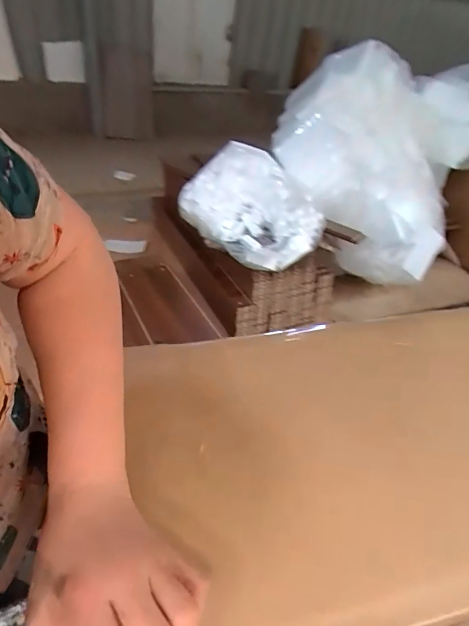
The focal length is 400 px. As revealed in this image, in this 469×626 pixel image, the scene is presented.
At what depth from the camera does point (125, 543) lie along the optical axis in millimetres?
247

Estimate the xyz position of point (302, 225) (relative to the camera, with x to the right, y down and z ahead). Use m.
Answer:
(0.254, -0.328, 1.500)

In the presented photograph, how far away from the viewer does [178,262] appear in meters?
2.249

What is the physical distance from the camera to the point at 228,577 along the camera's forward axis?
0.912 feet

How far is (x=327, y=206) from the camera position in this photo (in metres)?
1.787

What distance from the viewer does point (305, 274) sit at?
170.8 centimetres

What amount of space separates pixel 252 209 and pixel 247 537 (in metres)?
1.452

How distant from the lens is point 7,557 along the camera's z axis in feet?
1.200

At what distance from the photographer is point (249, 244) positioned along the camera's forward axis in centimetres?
148.6

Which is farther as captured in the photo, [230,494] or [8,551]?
[8,551]

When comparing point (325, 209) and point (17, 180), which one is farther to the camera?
point (325, 209)

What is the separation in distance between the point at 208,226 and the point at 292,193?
345 mm

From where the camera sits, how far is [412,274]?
2022mm

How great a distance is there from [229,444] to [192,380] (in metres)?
0.074

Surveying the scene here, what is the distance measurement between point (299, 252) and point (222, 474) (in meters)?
1.230

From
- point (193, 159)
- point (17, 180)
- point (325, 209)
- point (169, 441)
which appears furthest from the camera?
point (193, 159)

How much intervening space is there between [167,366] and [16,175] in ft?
0.744

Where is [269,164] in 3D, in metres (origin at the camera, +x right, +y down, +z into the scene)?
(0.139, -0.592, 1.583)

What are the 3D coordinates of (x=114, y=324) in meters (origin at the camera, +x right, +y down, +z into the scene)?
(-0.104, 0.010, 0.340)

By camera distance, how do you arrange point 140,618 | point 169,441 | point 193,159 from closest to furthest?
point 140,618 → point 169,441 → point 193,159

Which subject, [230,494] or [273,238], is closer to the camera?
[230,494]

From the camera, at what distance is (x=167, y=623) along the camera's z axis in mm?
214

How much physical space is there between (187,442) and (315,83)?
1.932 meters
